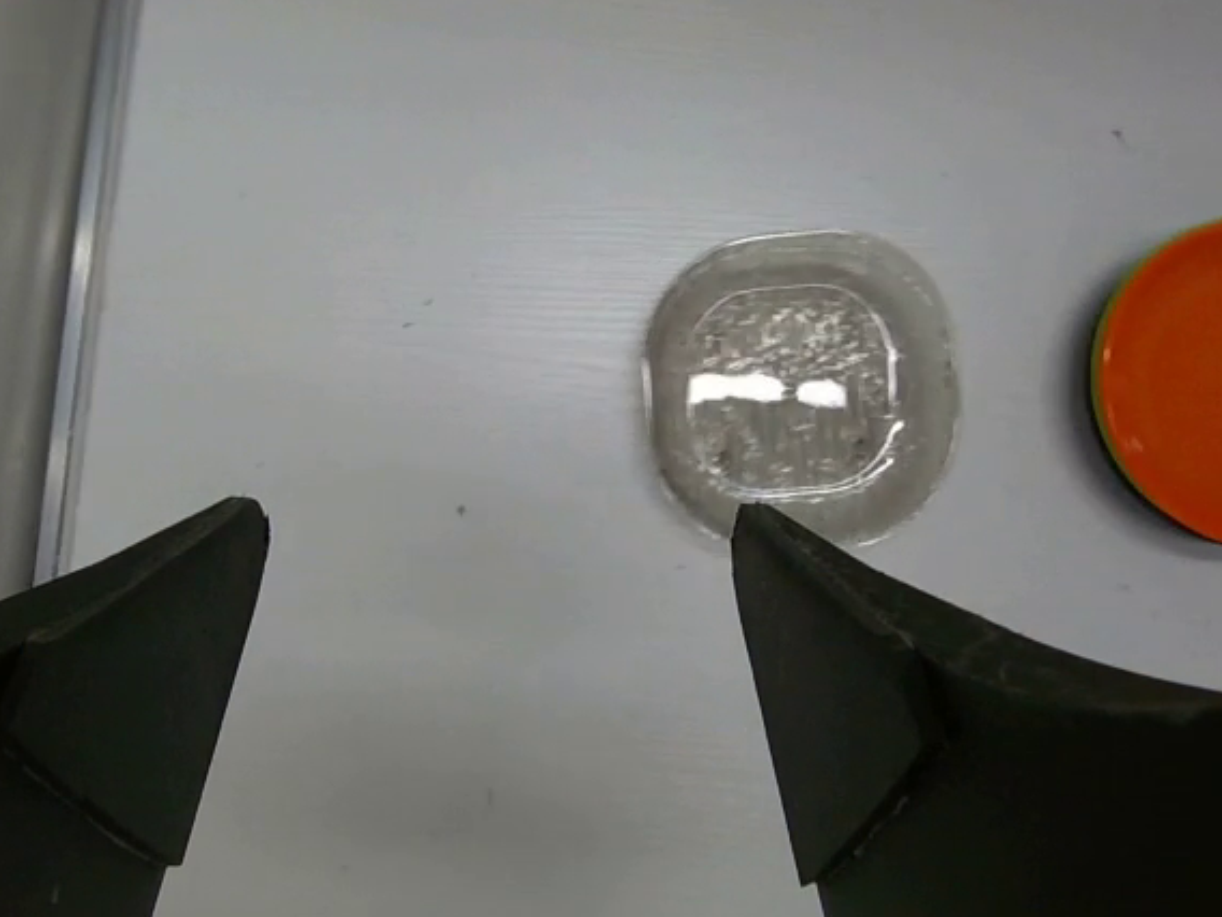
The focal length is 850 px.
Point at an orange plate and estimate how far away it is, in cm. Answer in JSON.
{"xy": [1164, 330], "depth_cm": 39.7}
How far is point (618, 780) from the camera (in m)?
0.404
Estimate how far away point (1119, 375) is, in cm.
39.0
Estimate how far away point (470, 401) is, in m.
0.419
